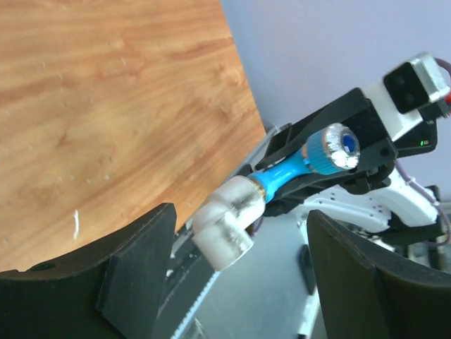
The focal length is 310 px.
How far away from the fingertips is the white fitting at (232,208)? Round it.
7 cm
